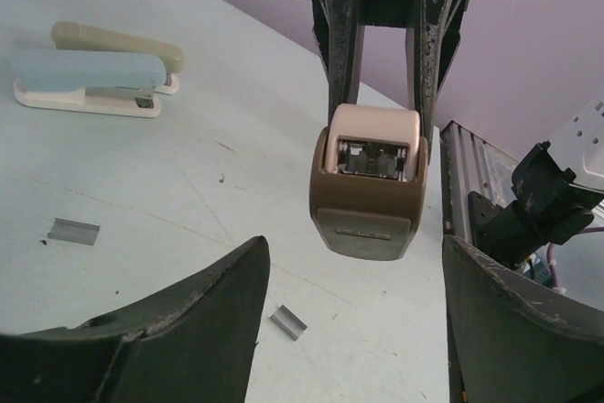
How much left-right adjustment before the fingers are lined up with the stapler at [104, 82]? (in metres) Roughly is fine.
Answer: 0.21 to the left
How far ahead of the fingertips is the stapler at [104, 82], measured along the gripper's pointing direction? (in metres) Roughly is fine.
Answer: 0.20
